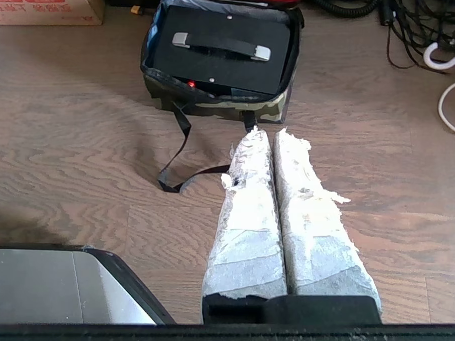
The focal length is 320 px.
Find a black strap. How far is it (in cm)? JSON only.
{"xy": [249, 114], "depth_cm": 63.4}
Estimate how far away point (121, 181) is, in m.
0.72
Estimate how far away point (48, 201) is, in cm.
70.8
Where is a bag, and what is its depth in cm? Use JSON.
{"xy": [255, 3], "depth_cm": 66.8}
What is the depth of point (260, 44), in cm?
64.4
